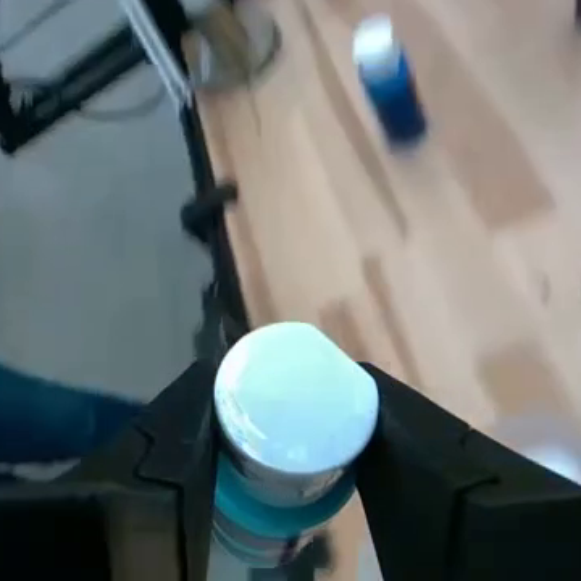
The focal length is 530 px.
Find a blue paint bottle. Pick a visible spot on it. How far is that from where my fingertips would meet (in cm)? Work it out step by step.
Where the fingertips would meet: pixel (288, 382), depth ≈ 10.9 cm
Blue paint bottle: pixel (381, 58), depth ≈ 34.0 cm
Forward = object depth - fingertip depth = 34.0 - 10.9 = 23.1 cm
Right of the fingertips ≈ 8.3 cm
Down from the fingertips ≈ -17.0 cm
Distance = √(forward² + right² + down²) = √(23.1² + 8.3² + (-17.0)²) = 29.9 cm
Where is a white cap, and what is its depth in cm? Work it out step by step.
Location: (294, 392)
Edges: (248, 455), (340, 349)
Apparent size = √((340 - 248)² + (455 - 349)²) = 140 px
Real size ≈ 2.3 cm
Distance = focal length · real size / apparent size = 530 · 2.3 / 140 = 8.7 cm
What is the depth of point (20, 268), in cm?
210.3
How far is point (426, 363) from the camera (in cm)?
34.7
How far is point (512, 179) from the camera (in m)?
0.364
